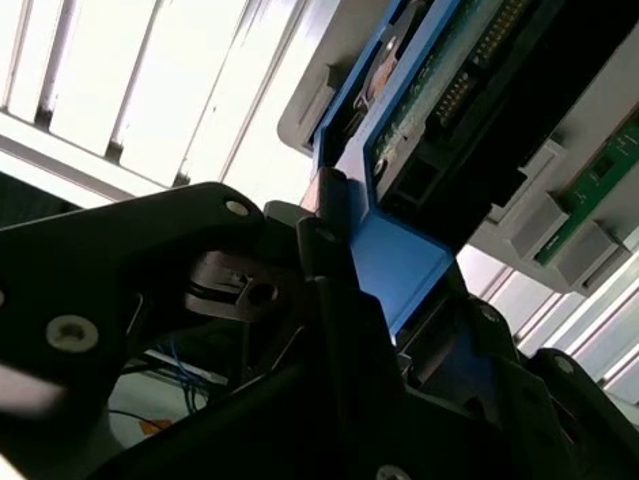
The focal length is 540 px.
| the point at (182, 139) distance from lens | 30 centimeters |
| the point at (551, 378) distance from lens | 11 centimeters |
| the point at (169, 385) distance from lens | 133 centimeters |
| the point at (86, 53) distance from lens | 28 centimeters |
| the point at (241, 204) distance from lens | 11 centimeters |
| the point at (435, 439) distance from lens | 8 centimeters |
